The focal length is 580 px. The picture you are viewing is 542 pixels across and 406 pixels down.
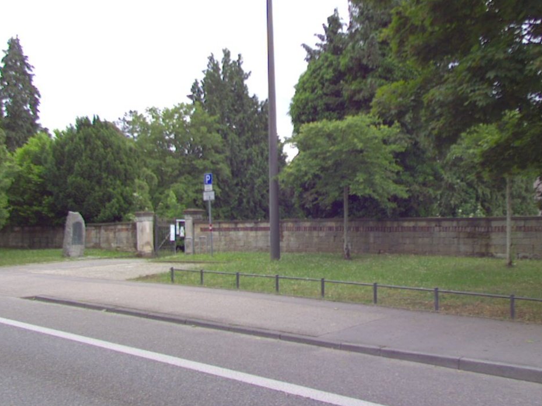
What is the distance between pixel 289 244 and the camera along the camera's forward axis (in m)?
22.5

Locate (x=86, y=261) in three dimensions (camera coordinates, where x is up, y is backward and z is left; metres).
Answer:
(-2.26, -23.43, 7.42)

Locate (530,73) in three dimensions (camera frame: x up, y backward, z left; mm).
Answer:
(1705, -7951, -3527)

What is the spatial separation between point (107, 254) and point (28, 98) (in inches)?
1530

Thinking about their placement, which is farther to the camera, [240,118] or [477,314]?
[240,118]

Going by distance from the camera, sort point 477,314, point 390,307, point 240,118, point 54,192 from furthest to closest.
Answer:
point 240,118 → point 54,192 → point 390,307 → point 477,314

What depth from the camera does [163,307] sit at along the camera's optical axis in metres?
9.81

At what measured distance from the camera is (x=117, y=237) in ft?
95.4

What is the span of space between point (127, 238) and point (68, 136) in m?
6.46

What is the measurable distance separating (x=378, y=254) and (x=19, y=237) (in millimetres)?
24682

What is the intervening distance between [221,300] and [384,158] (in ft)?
27.1

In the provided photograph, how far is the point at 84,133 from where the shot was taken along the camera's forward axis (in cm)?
3106

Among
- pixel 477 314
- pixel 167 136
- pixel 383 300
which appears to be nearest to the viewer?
pixel 477 314

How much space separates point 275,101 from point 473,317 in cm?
1229

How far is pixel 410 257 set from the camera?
1680cm

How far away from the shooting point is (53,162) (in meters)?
30.0

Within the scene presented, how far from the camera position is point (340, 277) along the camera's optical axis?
13.5 meters

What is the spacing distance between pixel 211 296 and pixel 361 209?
10961 mm

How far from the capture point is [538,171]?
11683mm

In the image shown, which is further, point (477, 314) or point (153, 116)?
point (153, 116)

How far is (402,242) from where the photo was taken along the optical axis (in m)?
19.7

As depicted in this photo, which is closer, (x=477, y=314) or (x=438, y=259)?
(x=477, y=314)

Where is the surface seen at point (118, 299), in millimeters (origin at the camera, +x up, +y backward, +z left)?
(-1730, -10694, 2803)
